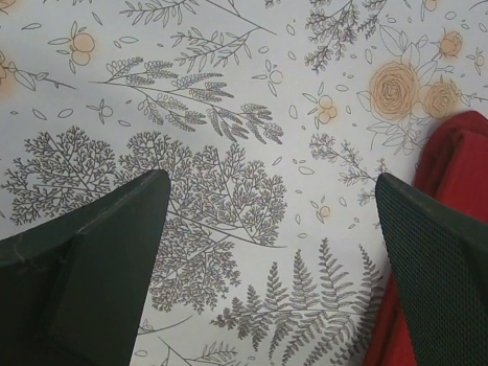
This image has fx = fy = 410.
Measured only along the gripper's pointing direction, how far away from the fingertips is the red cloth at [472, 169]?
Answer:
Roughly 2.9 in.
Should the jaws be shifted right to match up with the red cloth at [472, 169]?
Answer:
Yes.
